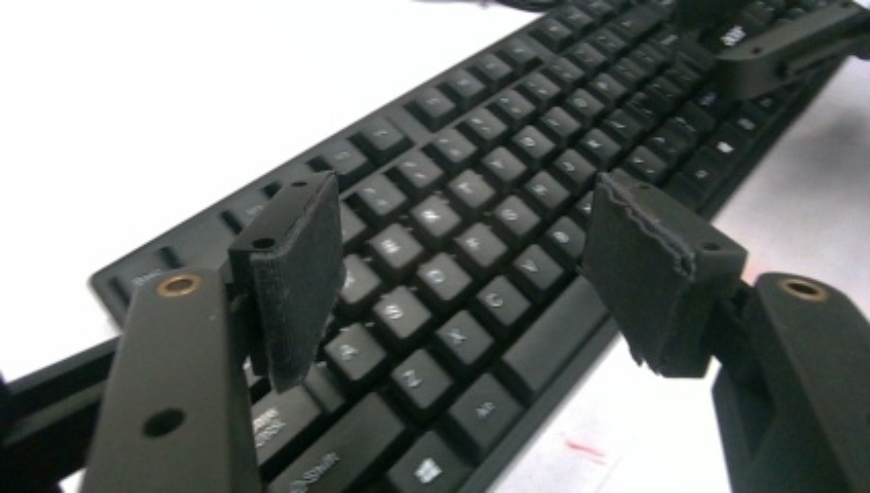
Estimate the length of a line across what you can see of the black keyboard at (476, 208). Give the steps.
Actual size ≈ 13.0 cm
Edges: (409, 92), (575, 378)
Size in pixels = sqrt((575 - 409)^2 + (378 - 92)^2) = 331 px
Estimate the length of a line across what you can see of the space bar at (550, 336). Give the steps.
Actual size ≈ 1.6 cm
Edges: (536, 323), (572, 357)
Size in pixels = sqrt((572 - 536)^2 + (357 - 323)^2) = 50 px
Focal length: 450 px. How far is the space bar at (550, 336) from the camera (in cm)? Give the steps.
Distance from the camera = focal length * actual size / size in pixels = 450 * 1.6 / 50 = 14.4 cm
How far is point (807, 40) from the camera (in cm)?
15.3
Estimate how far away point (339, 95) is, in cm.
21.0
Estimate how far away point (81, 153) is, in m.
0.175
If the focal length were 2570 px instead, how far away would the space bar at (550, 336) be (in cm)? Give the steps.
Distance from the camera = focal length * actual size / size in pixels = 2570 * 1.6 / 50 = 82.2 cm
